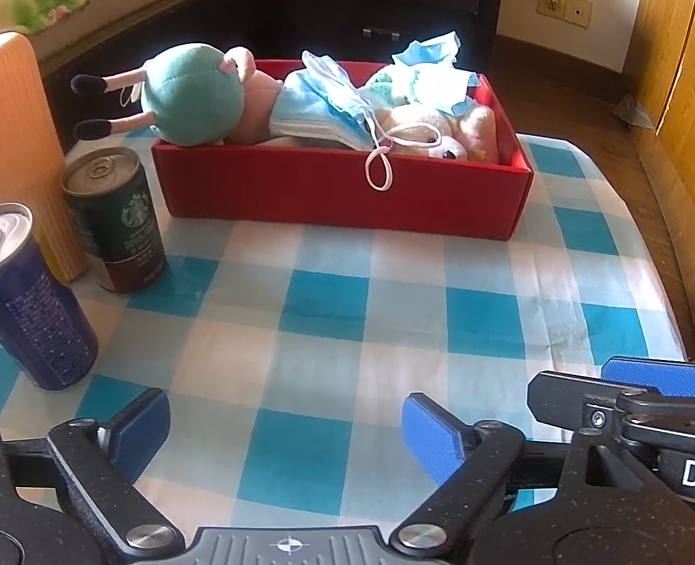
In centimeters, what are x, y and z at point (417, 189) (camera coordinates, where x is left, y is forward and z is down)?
(-5.2, 32.9, -6.7)

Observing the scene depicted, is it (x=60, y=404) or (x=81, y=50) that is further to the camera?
(x=81, y=50)

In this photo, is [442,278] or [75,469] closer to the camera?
[75,469]

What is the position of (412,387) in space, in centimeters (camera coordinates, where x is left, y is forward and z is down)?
(-3.9, 26.9, 6.2)

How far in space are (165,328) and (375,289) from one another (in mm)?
144

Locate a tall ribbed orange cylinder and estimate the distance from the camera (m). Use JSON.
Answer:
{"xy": [10, 136], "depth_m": 0.207}

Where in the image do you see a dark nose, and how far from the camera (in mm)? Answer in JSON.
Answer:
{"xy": [450, 154], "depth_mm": 316}

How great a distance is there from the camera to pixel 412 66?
1.138ft

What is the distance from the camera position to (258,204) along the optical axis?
1.136 feet

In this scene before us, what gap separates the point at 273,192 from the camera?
1.107 ft

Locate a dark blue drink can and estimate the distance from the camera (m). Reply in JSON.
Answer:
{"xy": [25, 303], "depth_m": 0.187}

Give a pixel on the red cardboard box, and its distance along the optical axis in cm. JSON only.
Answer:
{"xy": [340, 198], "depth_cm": 33.9}

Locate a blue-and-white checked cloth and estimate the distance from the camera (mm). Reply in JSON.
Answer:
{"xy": [352, 322], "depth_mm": 299}

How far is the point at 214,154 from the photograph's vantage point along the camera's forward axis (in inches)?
12.28

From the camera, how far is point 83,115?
548 mm

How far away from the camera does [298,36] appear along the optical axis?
1059mm

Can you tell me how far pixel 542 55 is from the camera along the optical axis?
3.999ft

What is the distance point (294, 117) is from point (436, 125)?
10.6 cm

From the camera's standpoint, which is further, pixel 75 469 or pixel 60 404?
pixel 60 404

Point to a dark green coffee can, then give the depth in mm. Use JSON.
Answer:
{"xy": [118, 220], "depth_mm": 252}

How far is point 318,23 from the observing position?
102.0cm

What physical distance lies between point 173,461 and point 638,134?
129.7cm
